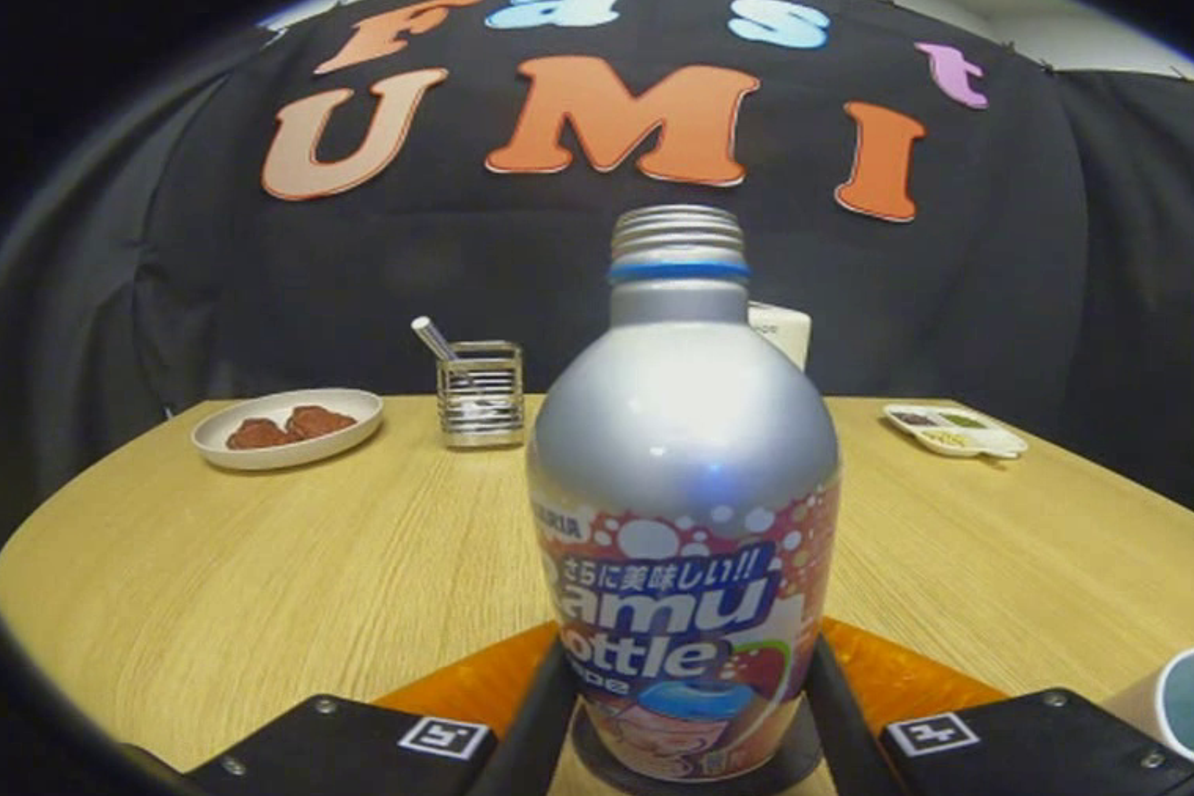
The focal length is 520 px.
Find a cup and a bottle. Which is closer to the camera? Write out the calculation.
Cup: pixel (483, 375), depth ≈ 38.8 cm
Bottle: pixel (686, 464), depth ≈ 8.2 cm
Depths: 8.2 < 38.8
Closer to the camera: bottle
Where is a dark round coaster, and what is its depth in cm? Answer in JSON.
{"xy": [798, 755], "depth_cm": 13.4}
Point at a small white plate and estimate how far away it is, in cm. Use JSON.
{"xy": [351, 401], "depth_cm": 43.0}
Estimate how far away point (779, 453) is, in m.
0.086
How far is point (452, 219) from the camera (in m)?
0.495
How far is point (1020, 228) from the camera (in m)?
0.599
